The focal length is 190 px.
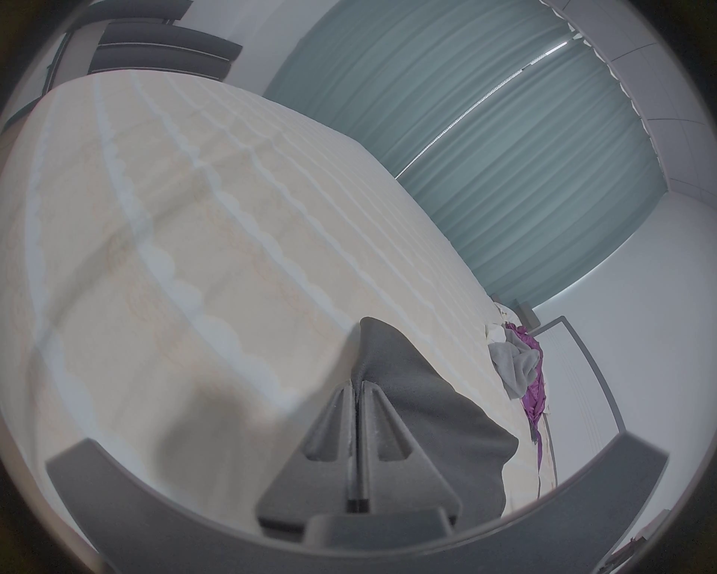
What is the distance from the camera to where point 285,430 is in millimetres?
86

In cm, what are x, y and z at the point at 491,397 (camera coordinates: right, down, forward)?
(26.0, 21.3, 29.9)

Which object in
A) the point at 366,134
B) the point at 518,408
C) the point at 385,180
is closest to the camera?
the point at 518,408

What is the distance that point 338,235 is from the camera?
8.92 inches

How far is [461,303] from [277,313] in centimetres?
47.2

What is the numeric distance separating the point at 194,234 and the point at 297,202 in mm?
126

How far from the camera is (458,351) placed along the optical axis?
0.293 metres

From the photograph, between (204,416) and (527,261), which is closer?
(204,416)

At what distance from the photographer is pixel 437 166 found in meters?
1.239

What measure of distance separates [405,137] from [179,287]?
1.655 m

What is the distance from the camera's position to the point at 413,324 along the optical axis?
232 mm

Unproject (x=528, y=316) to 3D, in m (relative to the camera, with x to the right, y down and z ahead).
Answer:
(1.480, 0.252, 1.337)

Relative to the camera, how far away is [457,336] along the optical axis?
32.1 cm

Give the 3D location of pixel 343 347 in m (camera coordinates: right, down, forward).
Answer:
(-0.011, 0.046, 0.145)

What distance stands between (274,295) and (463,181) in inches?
62.99

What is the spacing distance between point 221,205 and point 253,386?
0.453 feet

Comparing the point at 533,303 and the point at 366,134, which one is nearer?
the point at 366,134

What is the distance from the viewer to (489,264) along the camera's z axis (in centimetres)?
144.4

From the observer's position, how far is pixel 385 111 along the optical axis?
1.151 m

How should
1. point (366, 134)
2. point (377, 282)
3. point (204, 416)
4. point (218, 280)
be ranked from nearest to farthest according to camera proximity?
point (204, 416) < point (218, 280) < point (377, 282) < point (366, 134)

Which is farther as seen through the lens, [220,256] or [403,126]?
[403,126]

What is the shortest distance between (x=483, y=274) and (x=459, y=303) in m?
1.351

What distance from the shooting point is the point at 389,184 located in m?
0.766
